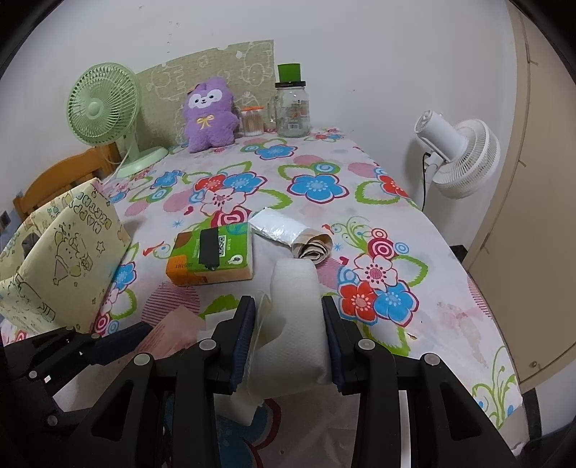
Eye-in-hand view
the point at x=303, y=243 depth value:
17 cm
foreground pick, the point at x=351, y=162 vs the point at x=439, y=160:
The point at x=351, y=162
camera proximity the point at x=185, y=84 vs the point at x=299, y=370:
The point at x=299, y=370
